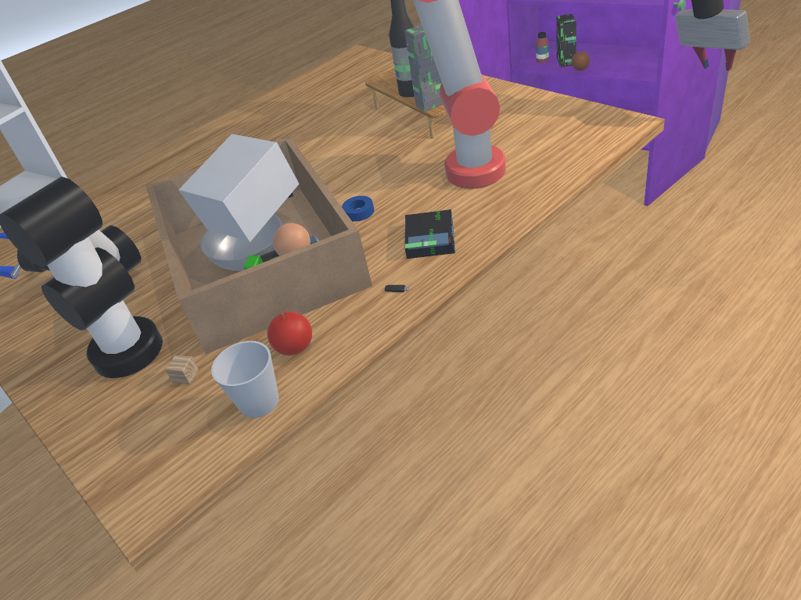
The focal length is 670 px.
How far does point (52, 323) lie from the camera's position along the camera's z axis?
122.5 centimetres

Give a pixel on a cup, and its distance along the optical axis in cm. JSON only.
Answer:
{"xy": [243, 369], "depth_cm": 99.6}

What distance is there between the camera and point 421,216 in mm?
1249

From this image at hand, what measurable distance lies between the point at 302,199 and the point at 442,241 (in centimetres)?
37.1

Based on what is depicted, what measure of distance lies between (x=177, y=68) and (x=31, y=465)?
281.0 centimetres

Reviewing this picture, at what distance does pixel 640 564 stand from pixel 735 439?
0.403 metres

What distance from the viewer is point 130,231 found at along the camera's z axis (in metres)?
1.421

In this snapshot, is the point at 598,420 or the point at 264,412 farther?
the point at 598,420

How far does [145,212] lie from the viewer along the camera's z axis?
1470 millimetres

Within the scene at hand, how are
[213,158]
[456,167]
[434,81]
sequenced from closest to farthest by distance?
1. [213,158]
2. [456,167]
3. [434,81]

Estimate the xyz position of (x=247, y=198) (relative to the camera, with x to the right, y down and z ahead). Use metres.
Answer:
(-0.260, -0.172, 1.137)

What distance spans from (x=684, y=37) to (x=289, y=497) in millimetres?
1335

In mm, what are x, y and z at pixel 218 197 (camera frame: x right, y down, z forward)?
(-301, -170, 1106)

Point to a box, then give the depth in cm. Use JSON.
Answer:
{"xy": [429, 234], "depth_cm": 120.2}

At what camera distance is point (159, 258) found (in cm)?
132.9

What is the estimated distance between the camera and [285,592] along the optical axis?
145.2 cm

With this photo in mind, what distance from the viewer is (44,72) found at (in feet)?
14.037

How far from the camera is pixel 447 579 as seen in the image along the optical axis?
1.418 m

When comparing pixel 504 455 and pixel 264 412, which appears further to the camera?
pixel 504 455
